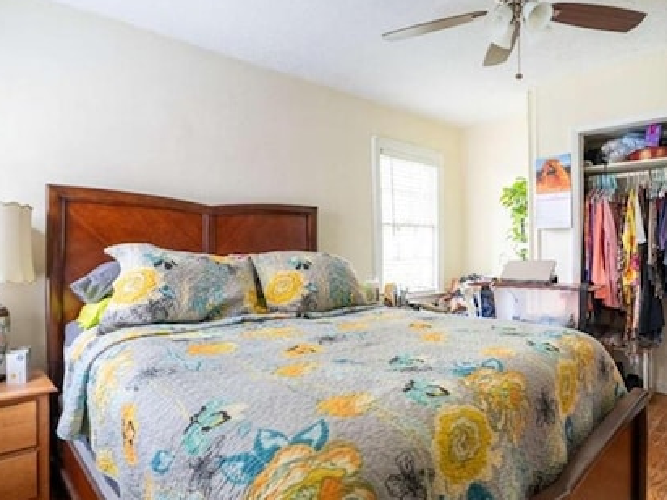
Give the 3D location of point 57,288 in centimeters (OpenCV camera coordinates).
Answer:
(-136, 19, 240)

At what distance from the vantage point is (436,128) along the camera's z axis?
4449 millimetres

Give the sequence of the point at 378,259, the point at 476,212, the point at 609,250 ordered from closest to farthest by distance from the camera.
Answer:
the point at 609,250, the point at 378,259, the point at 476,212

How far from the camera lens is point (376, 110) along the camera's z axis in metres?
3.93

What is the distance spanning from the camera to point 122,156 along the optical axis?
2.70 metres

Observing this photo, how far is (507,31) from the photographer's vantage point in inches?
76.9

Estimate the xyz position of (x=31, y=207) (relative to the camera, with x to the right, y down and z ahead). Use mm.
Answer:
(-1448, -205, 2341)

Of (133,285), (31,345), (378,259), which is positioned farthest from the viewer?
(378,259)

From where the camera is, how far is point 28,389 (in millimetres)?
2046

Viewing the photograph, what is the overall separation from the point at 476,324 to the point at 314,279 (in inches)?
35.5

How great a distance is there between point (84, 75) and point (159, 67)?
1.34 ft

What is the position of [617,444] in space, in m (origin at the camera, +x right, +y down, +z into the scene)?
(1.03, 0.70, 1.50)

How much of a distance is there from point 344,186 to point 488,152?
1792 millimetres

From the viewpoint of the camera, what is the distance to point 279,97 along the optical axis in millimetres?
3330

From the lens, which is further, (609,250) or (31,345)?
(609,250)

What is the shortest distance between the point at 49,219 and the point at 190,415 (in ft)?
5.85

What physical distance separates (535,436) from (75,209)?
2391 mm

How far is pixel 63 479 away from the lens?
2183mm

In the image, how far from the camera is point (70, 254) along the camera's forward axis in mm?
2450

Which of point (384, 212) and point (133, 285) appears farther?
point (384, 212)

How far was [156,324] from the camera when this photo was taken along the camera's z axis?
6.59 feet

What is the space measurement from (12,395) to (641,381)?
3.86m

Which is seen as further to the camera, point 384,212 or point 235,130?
point 384,212
